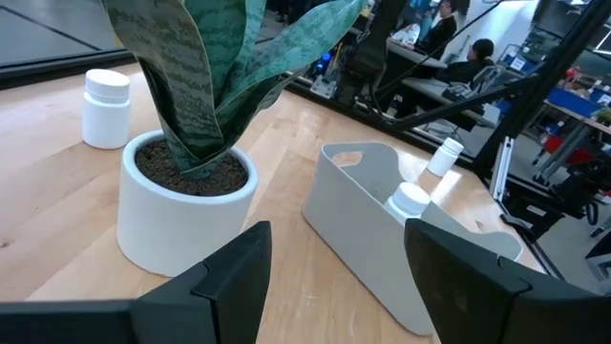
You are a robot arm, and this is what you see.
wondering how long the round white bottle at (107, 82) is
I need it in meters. 0.077 m
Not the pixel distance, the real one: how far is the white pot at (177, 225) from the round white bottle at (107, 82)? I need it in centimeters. 18.1 cm
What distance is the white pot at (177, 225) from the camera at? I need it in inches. 8.1 in
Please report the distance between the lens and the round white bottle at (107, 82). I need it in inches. 11.4 in
